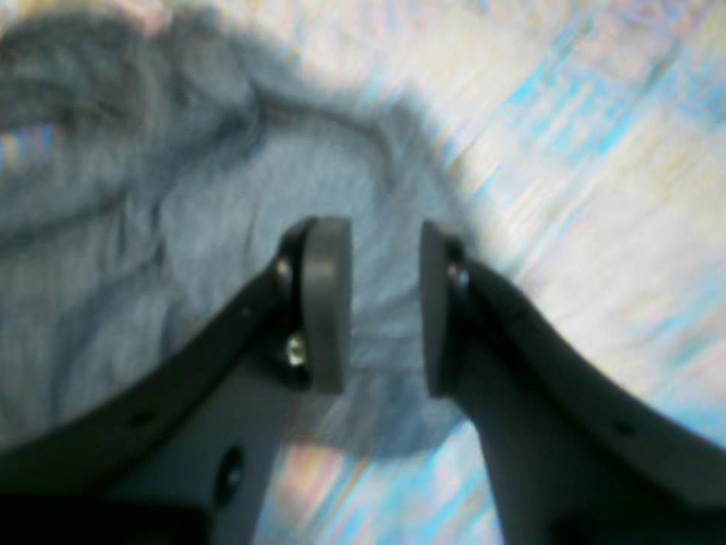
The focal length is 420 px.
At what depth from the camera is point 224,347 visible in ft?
0.24

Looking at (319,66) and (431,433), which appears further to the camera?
(319,66)

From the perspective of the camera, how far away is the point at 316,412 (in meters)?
0.23

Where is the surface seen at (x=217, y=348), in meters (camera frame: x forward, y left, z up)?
(0.075, 0.026, -0.013)

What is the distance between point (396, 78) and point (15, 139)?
11.75 inches

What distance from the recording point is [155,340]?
0.809ft

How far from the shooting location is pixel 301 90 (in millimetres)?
344

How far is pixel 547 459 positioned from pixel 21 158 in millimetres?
387

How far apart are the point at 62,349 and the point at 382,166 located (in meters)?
0.23

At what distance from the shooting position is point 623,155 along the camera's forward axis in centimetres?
31.4

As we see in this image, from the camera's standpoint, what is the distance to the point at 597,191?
11.83 inches

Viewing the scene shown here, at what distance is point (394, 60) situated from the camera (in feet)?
1.19

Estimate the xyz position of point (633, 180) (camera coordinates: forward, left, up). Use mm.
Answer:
(304, -204, 69)

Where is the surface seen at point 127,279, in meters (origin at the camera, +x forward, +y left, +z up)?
(0.265, 0.147, -0.004)

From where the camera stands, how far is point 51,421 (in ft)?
0.74

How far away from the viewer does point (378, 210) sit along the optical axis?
0.29 metres

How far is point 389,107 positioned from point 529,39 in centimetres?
16.0

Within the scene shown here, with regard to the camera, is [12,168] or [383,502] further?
[12,168]

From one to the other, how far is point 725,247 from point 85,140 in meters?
0.47

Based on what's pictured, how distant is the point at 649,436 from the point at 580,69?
398 mm

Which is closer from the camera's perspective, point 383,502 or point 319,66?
point 383,502
